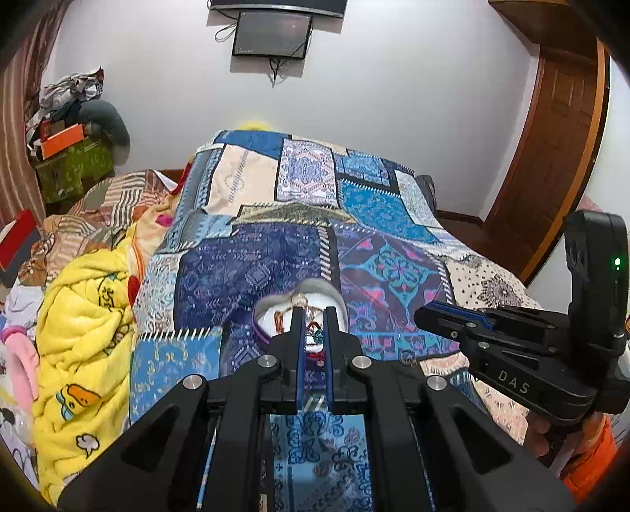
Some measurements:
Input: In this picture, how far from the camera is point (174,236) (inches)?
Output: Around 14.3 inches.
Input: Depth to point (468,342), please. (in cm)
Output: Around 11.4 centimetres.
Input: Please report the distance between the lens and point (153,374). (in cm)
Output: Around 22.0 centimetres.
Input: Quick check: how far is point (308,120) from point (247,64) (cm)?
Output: Around 51.9 centimetres.
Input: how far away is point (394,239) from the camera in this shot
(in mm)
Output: Around 424 millimetres.
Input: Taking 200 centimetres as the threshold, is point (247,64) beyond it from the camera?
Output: No.
